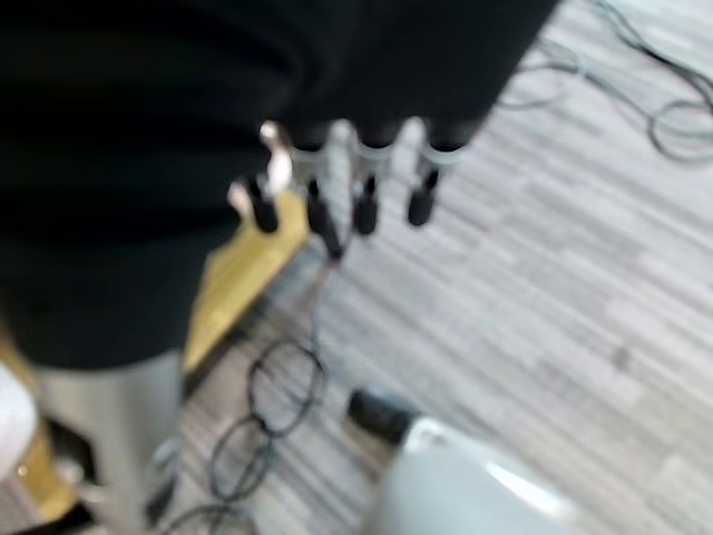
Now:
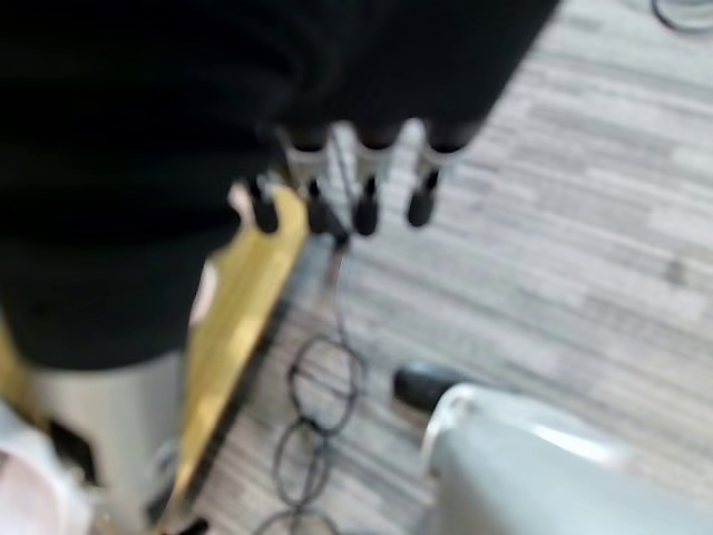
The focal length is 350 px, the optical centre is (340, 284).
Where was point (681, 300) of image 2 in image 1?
[621, 384]
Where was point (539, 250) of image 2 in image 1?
[509, 309]
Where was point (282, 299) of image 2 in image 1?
[264, 295]
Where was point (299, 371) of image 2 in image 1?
[262, 368]
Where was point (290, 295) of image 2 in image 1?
[272, 294]
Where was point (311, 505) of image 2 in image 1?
[238, 504]
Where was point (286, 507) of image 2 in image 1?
[213, 502]
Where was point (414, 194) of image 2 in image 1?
on the gripper
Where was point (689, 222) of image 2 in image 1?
[641, 317]
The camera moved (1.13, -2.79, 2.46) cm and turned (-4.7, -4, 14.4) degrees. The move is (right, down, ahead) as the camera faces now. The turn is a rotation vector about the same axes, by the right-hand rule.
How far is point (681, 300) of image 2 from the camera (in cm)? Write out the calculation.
Same point in image 1: (621, 384)
Lens distortion: small
Corrected for the turn = (621, 384) rotated by (4.7, 4, -14.4) degrees = (673, 280)
Shift in y = 280 - 300 = -20 px
Pixels from centre = 280 - 284 = -4 px
Depth = (focal length * move down - pixels from centre * move ahead) / shift = (350 * (-2.79) - (-4) * 2.46) / (-20) = (-976.5 - (-9.84)) / (-20) = -966.66 / (-20) = 48.3 cm
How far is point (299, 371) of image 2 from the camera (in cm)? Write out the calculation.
Same point in image 1: (262, 368)
Lens distortion: small
Corrected for the turn = (262, 368) rotated by (4.7, 4, -14.4) degrees = (307, 351)
Shift in y = 351 - 371 = -20 px
Pixels from centre = 351 - 284 = 67 px
Depth = (focal length * move down - pixels from centre * move ahead) / shift = (350 * (-2.79) - 67 * 2.46) / (-20) = (-976.5 - 164.82) / (-20) = -1141.32 / (-20) = 57.1 cm
